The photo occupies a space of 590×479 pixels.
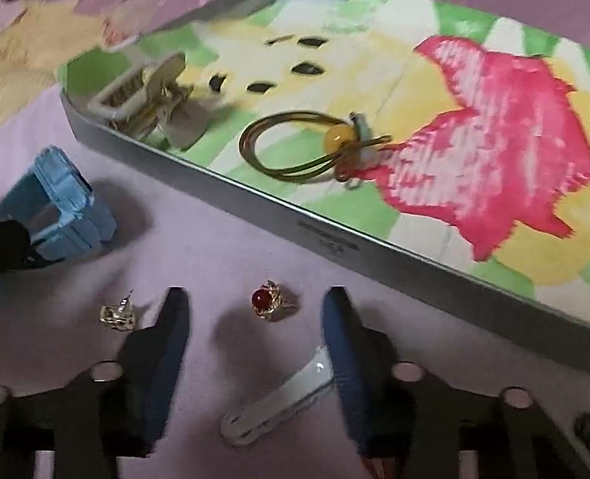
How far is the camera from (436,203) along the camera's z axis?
174 mm

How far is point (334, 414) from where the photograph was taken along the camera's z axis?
0.123 m

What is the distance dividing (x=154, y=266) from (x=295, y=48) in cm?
20.2

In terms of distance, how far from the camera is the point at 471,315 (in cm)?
13.3

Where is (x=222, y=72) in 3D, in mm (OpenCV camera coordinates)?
(-50, -116, 252)

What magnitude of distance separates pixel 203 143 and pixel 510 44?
246 millimetres

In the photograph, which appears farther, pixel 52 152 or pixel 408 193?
pixel 408 193

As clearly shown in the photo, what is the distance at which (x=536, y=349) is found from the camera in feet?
0.422

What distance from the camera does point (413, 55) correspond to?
26.1cm

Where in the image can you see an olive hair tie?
[313,150]

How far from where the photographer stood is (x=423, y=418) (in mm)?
67

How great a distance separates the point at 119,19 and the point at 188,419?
1.275 m

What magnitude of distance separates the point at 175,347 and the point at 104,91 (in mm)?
164

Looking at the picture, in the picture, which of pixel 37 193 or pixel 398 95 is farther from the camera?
pixel 398 95

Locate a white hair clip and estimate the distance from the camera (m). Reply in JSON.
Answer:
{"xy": [281, 396], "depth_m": 0.126}

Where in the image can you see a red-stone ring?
(272, 301)

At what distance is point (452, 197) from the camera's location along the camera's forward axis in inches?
6.93

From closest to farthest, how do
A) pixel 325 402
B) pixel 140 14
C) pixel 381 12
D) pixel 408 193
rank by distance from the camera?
1. pixel 325 402
2. pixel 408 193
3. pixel 381 12
4. pixel 140 14

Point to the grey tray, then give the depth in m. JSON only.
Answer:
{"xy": [376, 260], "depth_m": 0.135}

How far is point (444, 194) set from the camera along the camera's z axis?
0.177 m

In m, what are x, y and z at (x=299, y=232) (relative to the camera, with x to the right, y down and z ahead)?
(0.002, -0.003, 0.149)

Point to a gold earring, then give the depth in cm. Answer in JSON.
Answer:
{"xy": [118, 314], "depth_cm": 14.2}
